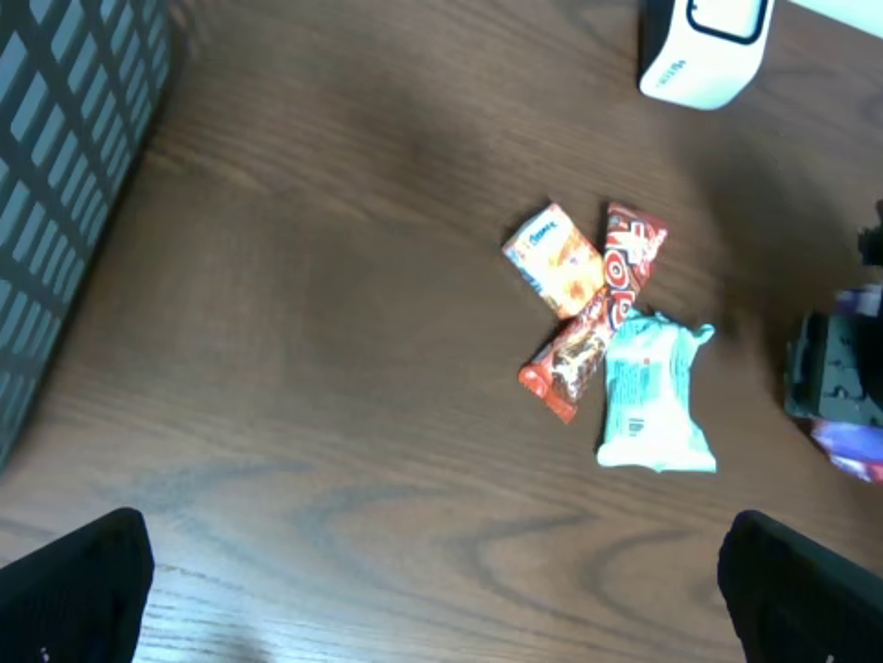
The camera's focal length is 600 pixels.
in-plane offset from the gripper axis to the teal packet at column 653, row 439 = 16 centimeters to the right and 19 centimeters down
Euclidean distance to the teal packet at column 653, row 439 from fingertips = 38 centimeters
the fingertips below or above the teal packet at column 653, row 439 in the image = below
